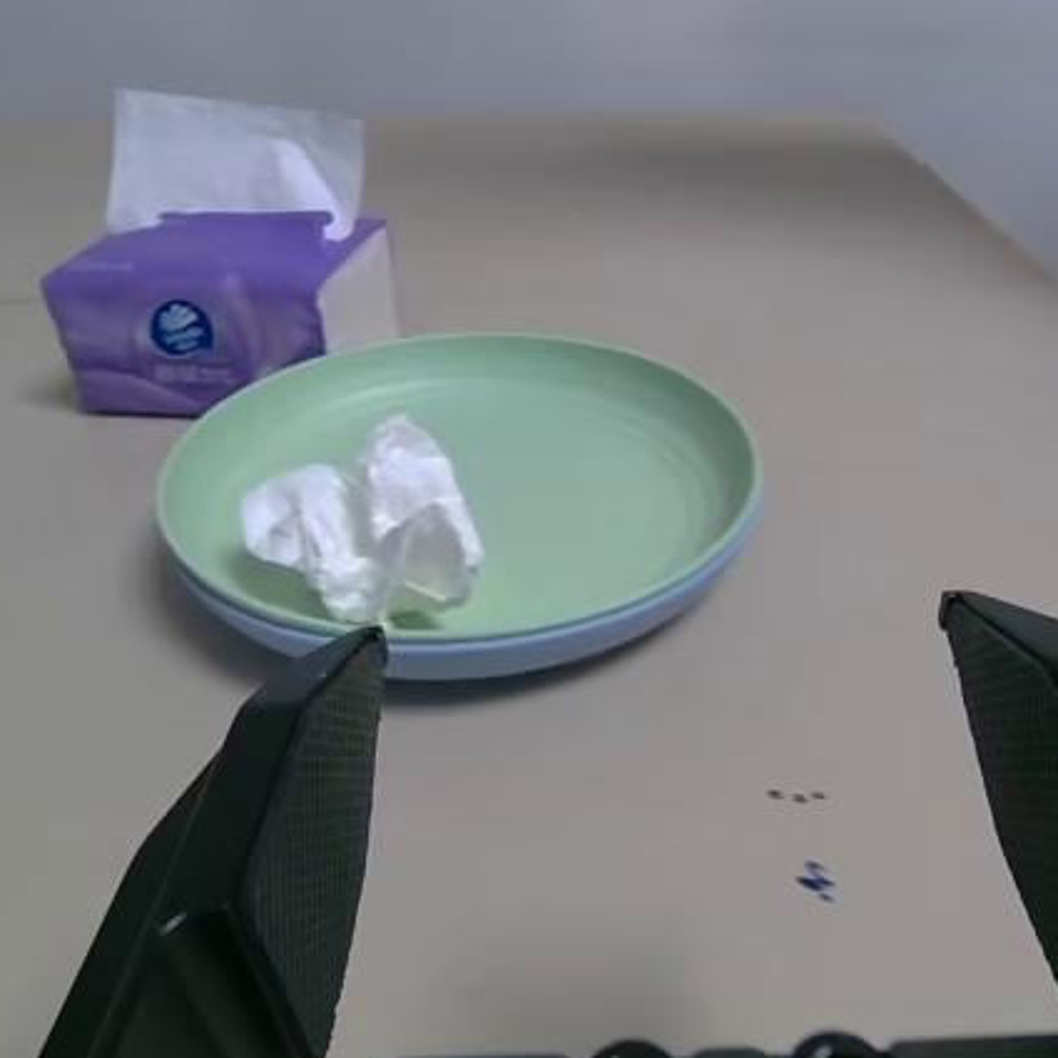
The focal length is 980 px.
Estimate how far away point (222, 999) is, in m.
0.083
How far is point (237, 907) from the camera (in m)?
0.079
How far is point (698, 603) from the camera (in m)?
0.320
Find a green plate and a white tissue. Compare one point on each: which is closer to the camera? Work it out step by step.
Green plate: pixel (608, 474), depth ≈ 36.9 cm
White tissue: pixel (382, 536), depth ≈ 27.3 cm
Comparison: 27.3 < 36.9
Answer: white tissue
